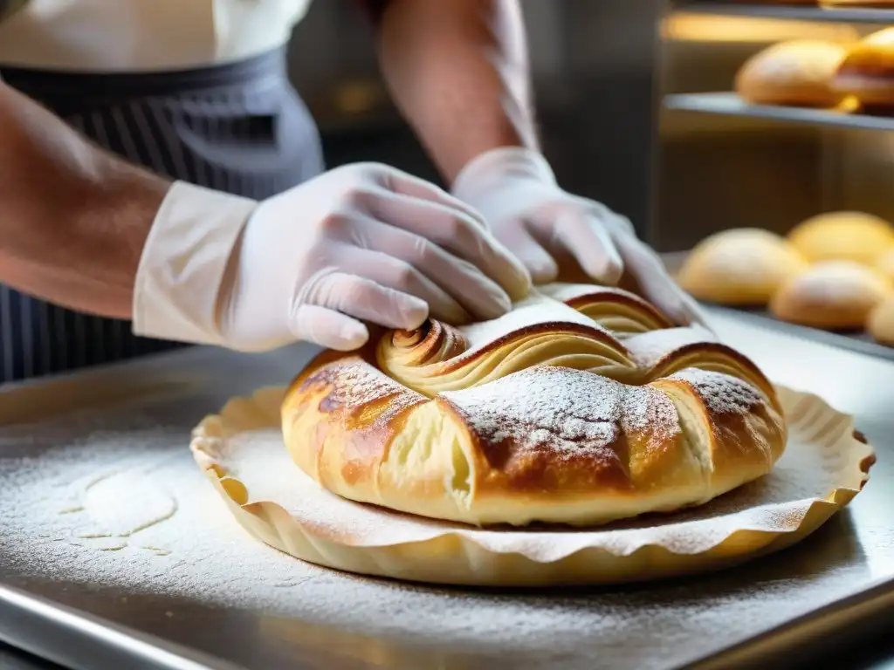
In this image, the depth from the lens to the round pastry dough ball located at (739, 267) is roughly 55.6 inches.
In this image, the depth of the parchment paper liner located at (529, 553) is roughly 33.6 inches.
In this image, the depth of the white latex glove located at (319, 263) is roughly 40.8 inches.
